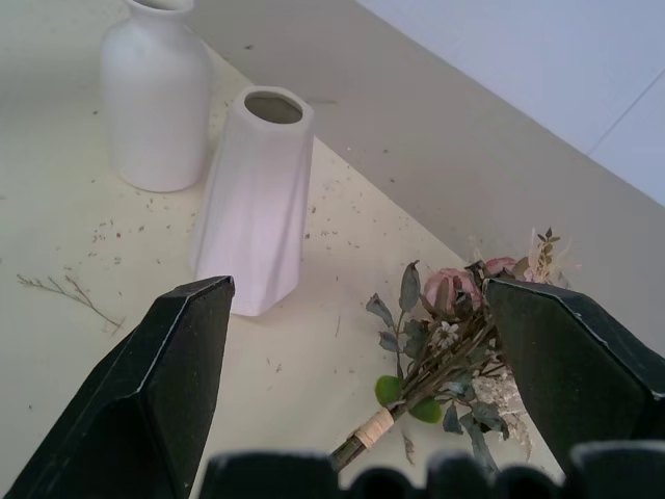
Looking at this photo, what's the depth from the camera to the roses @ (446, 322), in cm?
30.0 cm
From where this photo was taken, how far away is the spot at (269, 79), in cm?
52.0 cm
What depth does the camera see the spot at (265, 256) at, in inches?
9.7 in
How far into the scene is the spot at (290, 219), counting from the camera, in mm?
239 mm
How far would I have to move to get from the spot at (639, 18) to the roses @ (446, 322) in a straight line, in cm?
52.4 cm
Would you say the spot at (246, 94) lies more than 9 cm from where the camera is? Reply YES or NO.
YES
